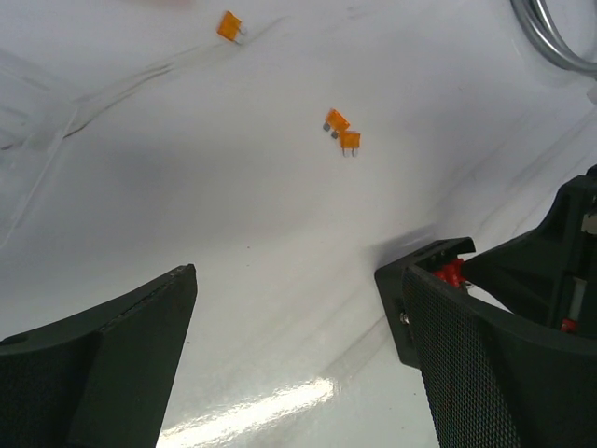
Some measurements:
spatial distance the surface at (559, 413) to the surface at (520, 319): 2.8 cm
nearer item, the surface at (443, 356) vs the surface at (559, 413): the surface at (559, 413)
relative depth the surface at (177, 261) wrt the surface at (520, 319): 14.2 cm
depth of the surface at (95, 48): 21.8 cm
